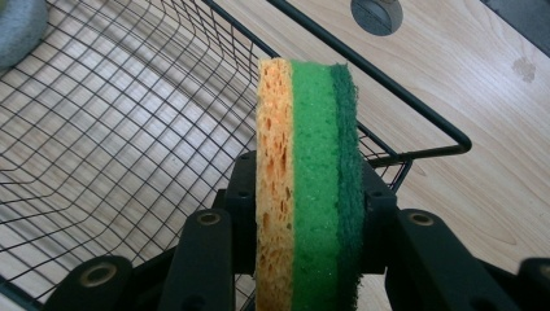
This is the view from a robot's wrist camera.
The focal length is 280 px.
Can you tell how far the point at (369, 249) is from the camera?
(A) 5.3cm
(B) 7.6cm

B

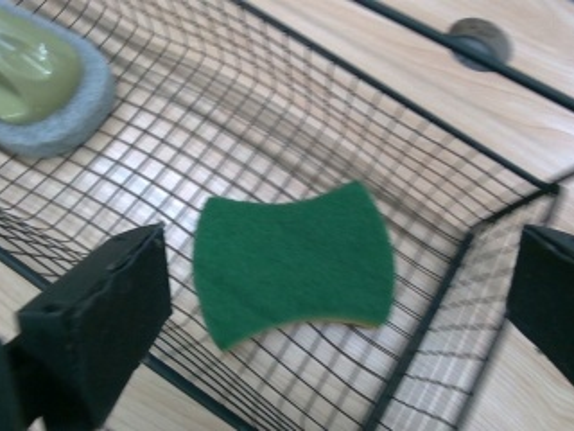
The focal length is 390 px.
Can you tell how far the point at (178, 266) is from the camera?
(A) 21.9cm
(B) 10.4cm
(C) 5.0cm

A

